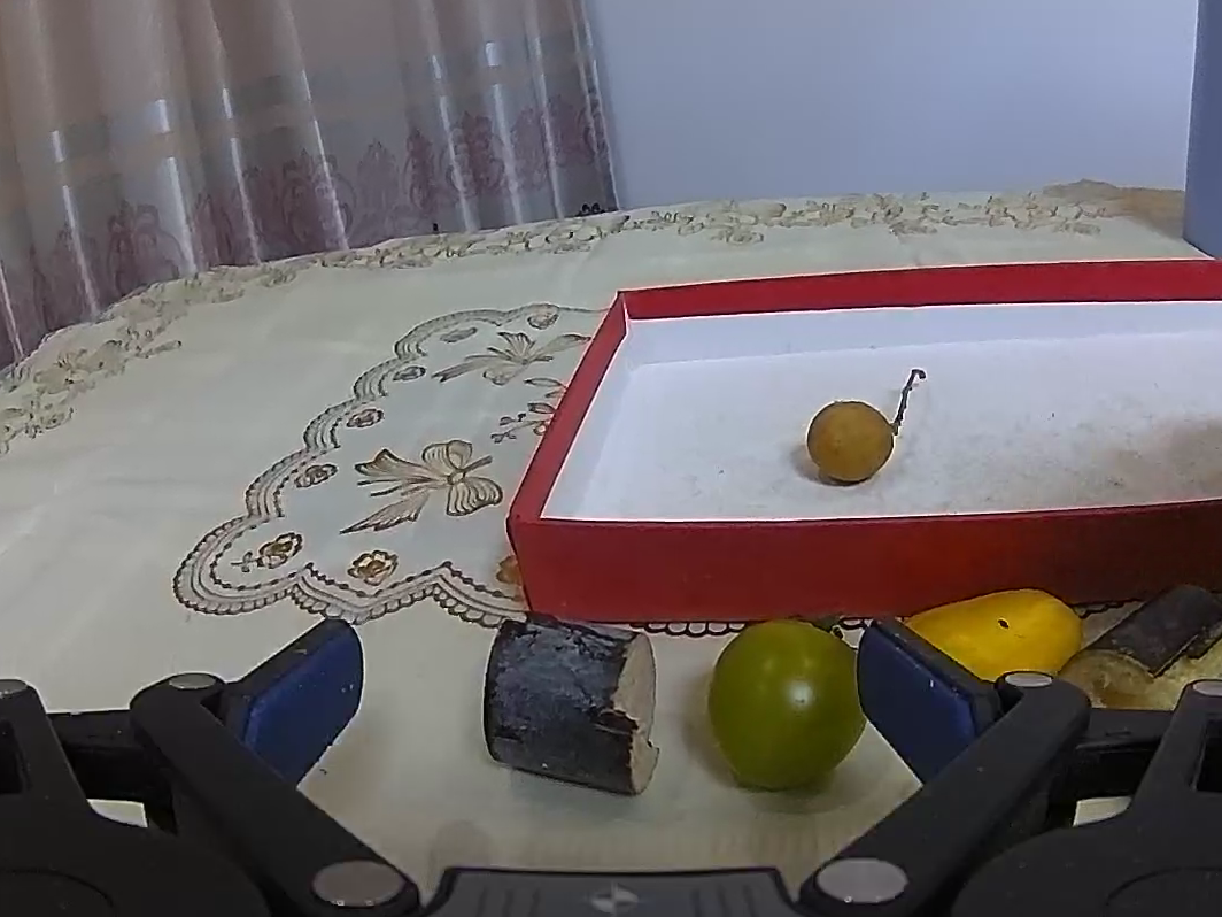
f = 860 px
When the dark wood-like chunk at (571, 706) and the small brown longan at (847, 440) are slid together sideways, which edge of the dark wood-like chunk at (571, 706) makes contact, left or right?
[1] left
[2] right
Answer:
2
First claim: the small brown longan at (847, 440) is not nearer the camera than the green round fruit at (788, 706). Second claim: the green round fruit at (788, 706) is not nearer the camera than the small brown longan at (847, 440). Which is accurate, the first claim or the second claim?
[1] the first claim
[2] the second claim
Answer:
1
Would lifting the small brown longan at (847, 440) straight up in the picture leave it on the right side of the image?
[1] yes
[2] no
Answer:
1
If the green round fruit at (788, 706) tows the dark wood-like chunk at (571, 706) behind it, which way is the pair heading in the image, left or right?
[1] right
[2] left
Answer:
1
